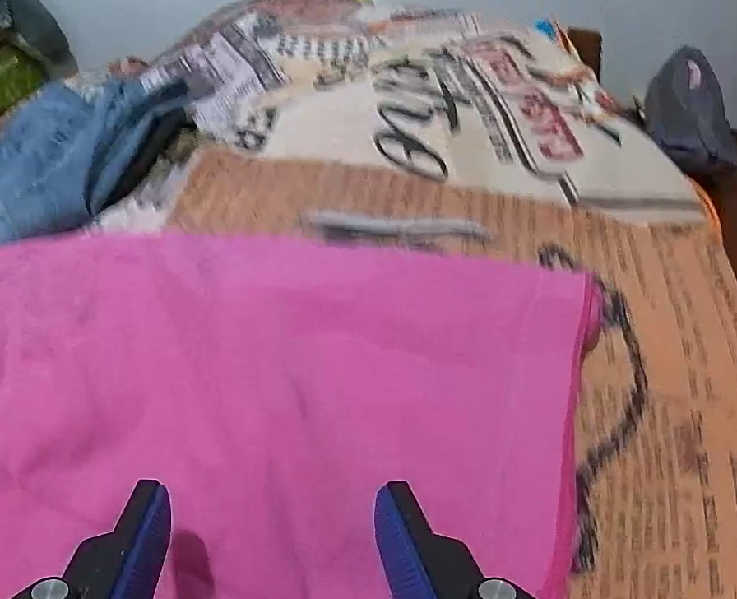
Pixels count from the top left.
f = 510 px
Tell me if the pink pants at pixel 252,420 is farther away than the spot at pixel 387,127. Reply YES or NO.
NO.
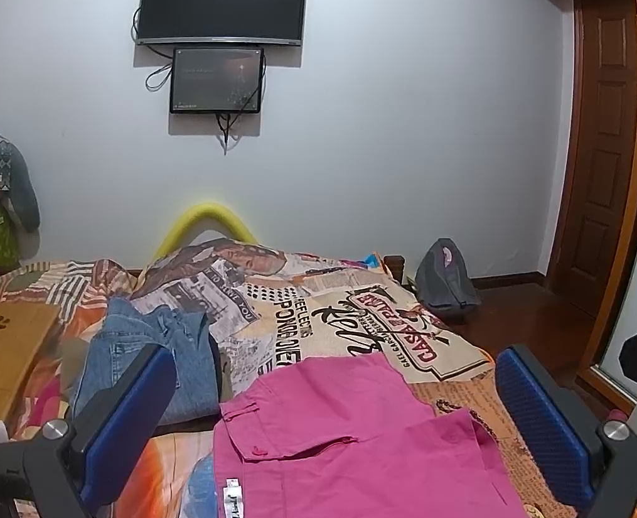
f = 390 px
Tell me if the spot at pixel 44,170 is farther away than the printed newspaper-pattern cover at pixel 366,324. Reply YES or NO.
YES.
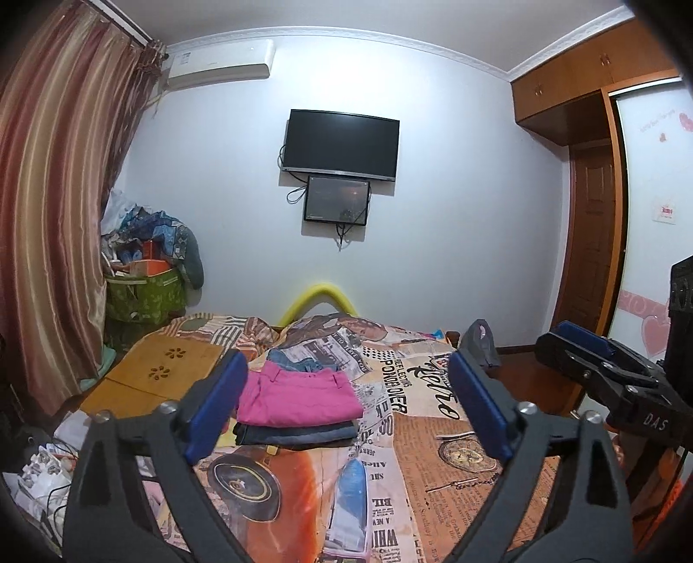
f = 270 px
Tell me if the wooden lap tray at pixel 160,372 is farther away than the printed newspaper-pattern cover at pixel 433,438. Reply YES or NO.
YES.
